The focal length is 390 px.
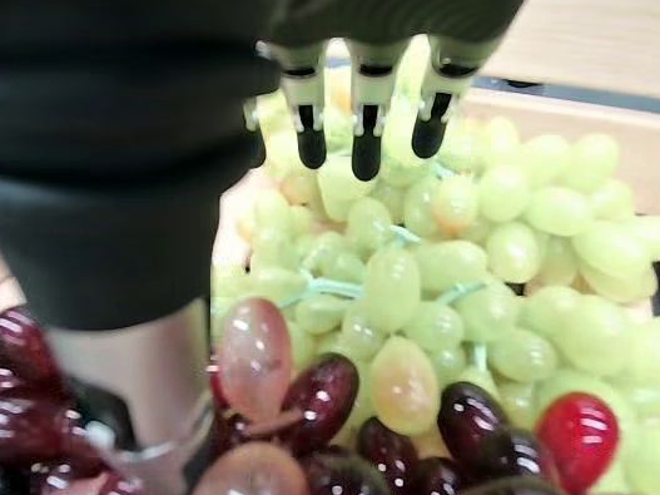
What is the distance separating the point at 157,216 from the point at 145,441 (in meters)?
0.048

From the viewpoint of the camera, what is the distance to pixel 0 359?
134 mm

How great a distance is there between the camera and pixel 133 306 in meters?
0.059

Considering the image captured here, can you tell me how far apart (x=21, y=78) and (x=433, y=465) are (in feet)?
0.445

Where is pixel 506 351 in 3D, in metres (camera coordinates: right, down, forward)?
(0.067, 0.040, 0.154)

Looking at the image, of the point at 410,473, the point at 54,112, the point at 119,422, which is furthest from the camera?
the point at 410,473

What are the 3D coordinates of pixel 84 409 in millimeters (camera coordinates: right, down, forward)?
(-45, 29, 70)

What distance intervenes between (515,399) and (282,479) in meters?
0.102

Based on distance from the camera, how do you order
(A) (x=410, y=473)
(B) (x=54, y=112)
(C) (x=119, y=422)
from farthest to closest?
(A) (x=410, y=473), (C) (x=119, y=422), (B) (x=54, y=112)

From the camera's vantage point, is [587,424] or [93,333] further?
[587,424]

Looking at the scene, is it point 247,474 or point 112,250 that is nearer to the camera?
point 112,250

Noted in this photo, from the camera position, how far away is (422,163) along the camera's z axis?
19.4cm

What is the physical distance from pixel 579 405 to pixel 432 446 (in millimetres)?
49

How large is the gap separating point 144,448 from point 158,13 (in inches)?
2.91

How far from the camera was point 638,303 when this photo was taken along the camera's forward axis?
0.200 metres

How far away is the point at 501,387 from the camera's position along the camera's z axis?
0.509 ft

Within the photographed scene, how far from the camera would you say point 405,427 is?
0.125 metres

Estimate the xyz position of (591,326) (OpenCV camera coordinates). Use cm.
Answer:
(9.6, 2.9, 15.0)

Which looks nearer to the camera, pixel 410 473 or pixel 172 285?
pixel 172 285

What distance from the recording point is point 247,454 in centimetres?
9.4

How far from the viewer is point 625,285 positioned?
188mm

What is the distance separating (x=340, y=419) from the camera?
12.3 cm
